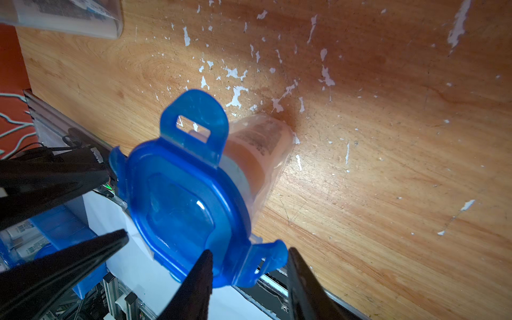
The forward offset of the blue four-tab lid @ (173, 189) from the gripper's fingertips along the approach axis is 17 millimetres.
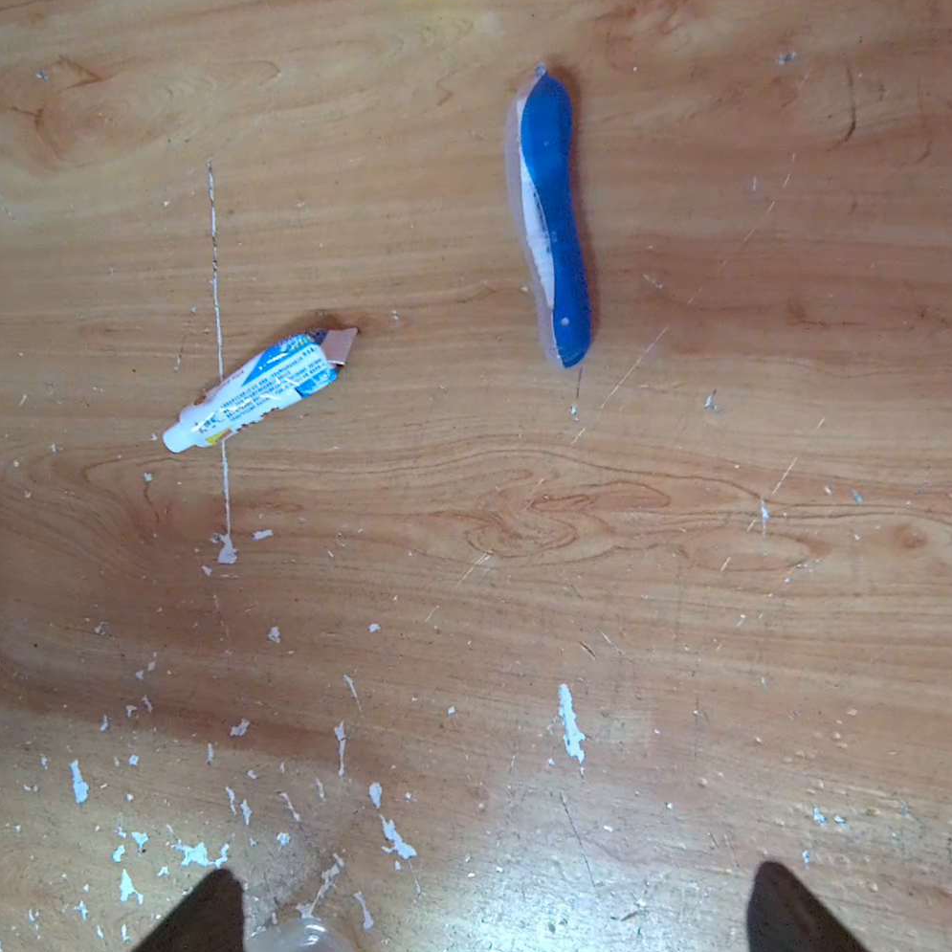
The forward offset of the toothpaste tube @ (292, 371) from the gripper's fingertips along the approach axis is 209 millimetres.
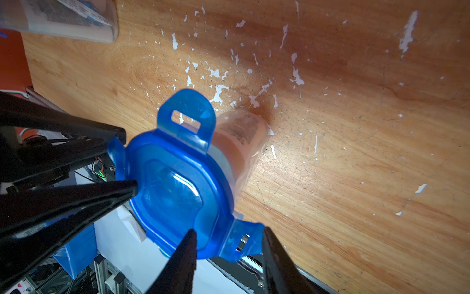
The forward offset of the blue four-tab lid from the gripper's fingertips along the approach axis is 17 millimetres.
